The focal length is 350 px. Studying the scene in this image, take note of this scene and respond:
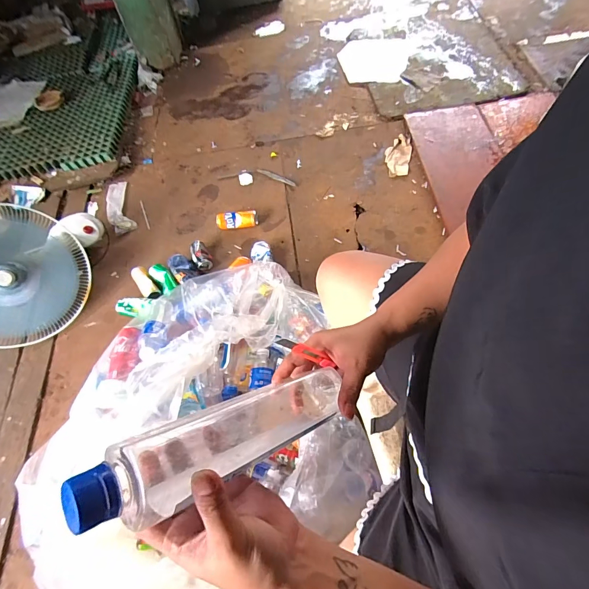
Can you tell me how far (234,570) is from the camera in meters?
0.216

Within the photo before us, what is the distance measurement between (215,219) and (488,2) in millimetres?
1783

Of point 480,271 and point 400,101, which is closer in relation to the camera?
point 480,271

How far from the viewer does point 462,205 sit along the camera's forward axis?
48.08 inches

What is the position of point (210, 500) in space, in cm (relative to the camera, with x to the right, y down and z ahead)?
(-5.3, 12.8, 21.7)

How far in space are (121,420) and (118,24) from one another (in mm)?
2376

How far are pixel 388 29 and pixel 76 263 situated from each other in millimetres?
1782

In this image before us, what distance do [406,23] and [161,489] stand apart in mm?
2216

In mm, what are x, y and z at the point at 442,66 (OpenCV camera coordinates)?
(665, -1024, 1563)

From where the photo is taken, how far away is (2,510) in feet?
2.976

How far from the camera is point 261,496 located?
268mm

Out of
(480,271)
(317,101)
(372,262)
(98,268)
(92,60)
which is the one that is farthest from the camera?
(92,60)

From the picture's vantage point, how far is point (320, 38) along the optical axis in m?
1.813

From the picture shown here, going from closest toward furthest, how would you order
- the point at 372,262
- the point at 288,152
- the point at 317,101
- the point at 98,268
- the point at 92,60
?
1. the point at 372,262
2. the point at 98,268
3. the point at 288,152
4. the point at 317,101
5. the point at 92,60

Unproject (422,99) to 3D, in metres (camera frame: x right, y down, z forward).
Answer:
(0.546, -0.834, 1.491)

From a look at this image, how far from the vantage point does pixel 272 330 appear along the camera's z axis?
2.605ft

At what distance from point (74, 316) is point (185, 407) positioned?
66.9 centimetres

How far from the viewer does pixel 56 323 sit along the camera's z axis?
1149 millimetres

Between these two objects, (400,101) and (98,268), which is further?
(400,101)

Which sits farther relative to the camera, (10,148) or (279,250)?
(10,148)

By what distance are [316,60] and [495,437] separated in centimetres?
200.9

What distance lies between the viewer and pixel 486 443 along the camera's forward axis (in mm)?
252

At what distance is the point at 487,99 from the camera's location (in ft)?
4.731
